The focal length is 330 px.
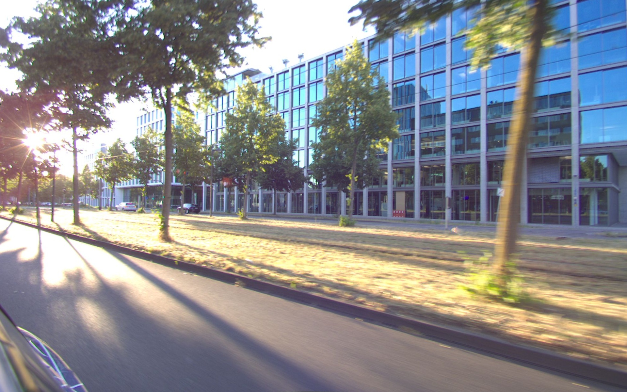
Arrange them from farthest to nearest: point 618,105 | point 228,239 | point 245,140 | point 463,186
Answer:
point 463,186
point 618,105
point 245,140
point 228,239

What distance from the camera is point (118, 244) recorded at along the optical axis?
9741 millimetres

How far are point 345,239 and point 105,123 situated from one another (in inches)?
480

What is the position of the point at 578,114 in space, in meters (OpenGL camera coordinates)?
(25.20, 7.25, -30.38)

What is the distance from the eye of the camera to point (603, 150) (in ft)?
96.2

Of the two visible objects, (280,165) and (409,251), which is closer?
(409,251)

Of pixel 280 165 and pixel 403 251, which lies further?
pixel 280 165

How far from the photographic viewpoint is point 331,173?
34860 millimetres

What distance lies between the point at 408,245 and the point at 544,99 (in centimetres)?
724

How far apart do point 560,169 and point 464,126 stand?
10.1 meters

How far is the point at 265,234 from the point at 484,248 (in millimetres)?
8168

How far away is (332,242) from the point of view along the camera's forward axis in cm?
1112

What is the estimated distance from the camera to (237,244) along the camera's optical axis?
34.9 ft

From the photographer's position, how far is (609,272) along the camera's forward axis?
6532 millimetres

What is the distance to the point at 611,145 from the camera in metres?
29.0

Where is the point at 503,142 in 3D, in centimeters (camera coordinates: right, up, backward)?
(2074, 538, -3468)

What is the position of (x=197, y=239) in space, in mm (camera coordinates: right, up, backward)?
(-4214, -1621, -12290)

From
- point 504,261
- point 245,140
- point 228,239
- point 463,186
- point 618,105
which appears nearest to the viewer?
point 504,261

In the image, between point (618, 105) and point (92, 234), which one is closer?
point (92, 234)

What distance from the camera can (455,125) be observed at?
124ft

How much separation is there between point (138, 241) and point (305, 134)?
44.9 m

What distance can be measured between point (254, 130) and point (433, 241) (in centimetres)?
1627

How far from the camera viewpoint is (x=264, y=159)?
2573 centimetres
